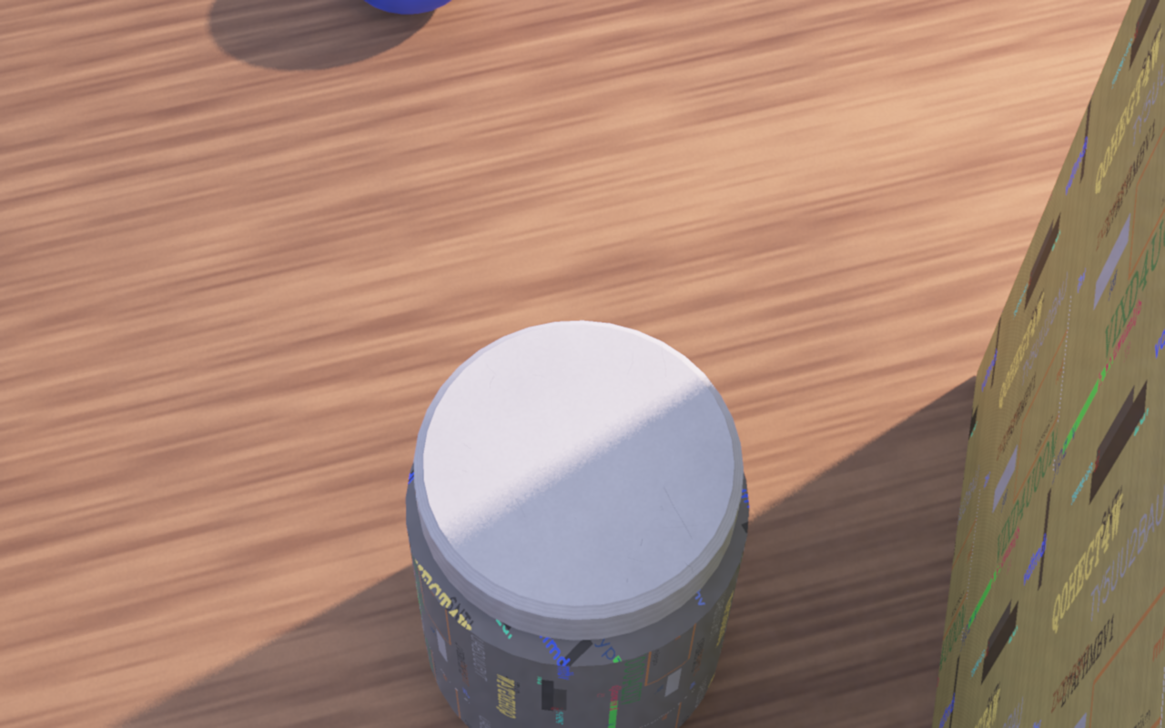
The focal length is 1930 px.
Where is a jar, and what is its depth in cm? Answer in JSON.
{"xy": [576, 530], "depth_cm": 36.6}
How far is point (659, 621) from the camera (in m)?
0.375
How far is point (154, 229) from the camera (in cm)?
50.8
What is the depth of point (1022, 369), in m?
0.410
